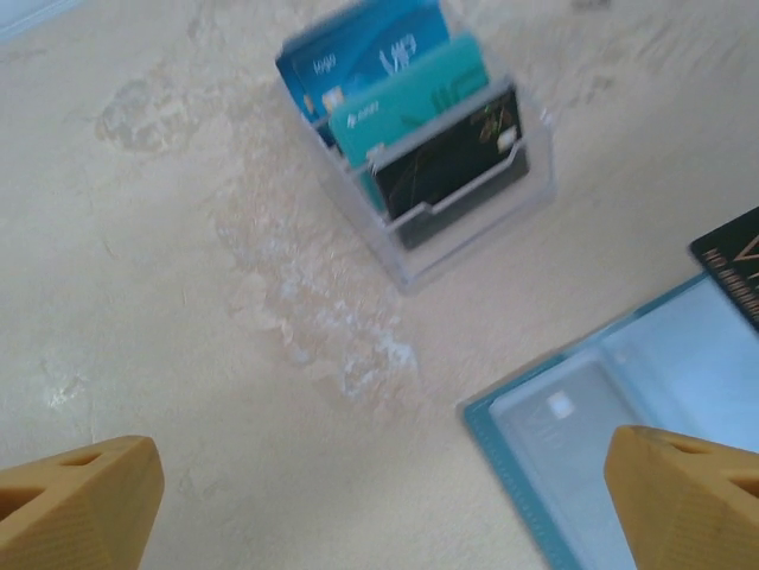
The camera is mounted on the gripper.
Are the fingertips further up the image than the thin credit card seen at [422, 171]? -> Nope.
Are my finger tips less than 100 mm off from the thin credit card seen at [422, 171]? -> Nope.
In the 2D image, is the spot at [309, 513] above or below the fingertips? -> Below.
